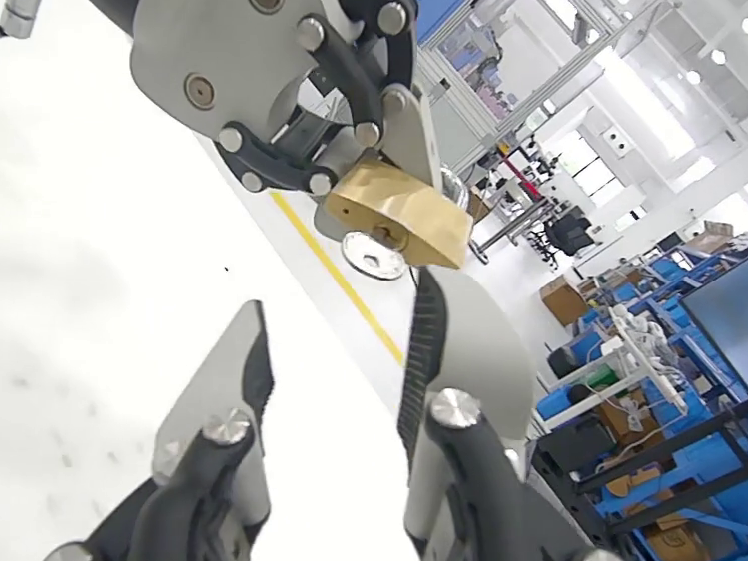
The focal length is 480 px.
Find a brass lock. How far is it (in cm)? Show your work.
Pixel: (381, 202)
Endpoints: (341, 178), (465, 251)
Span in pixels = sqrt((465 - 341)^2 + (251 - 178)^2) = 144 px
Actual span: about 4.7 cm
Distance = focal length * actual span / span in pixels = 480 * 4.7 / 144 = 15.7 cm
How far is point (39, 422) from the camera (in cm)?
24.8
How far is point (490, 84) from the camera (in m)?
2.934
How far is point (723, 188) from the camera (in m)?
4.819
